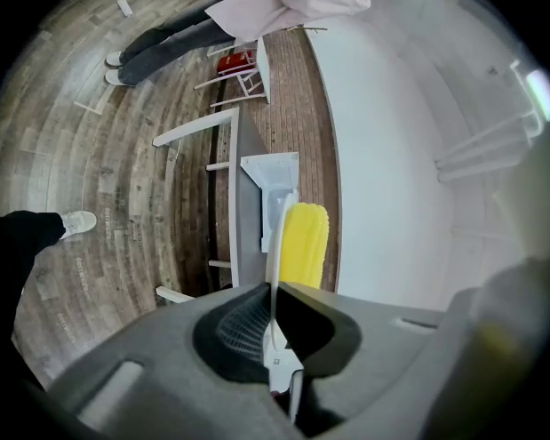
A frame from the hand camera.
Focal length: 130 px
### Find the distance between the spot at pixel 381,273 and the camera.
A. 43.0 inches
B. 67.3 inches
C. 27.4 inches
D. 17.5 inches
A

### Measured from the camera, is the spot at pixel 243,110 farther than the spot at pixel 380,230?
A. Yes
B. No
B

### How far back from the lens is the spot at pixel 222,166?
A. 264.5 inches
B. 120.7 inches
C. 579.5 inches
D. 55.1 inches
D

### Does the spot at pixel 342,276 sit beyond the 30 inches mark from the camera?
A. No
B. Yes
B

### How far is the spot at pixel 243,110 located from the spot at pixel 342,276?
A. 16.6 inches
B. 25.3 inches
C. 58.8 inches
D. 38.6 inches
C

